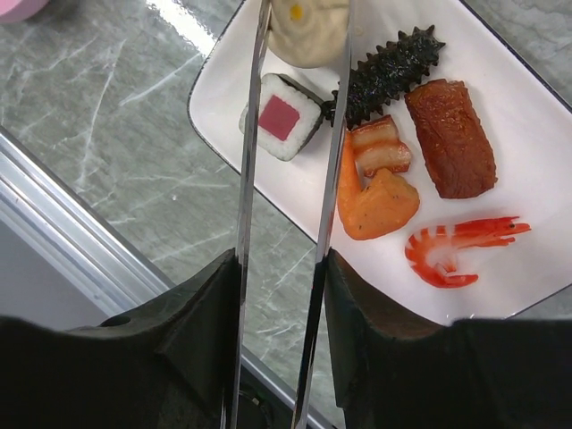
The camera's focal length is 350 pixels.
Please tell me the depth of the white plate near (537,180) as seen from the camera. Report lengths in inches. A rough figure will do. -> 8 in.
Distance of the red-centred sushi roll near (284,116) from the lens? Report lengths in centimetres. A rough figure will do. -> About 21 cm from the camera.
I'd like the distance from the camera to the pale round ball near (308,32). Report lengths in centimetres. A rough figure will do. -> Looks like 17 cm.
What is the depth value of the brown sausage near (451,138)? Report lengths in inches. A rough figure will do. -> Approximately 8 in.
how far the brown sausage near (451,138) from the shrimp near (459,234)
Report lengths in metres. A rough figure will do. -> approx 0.06 m
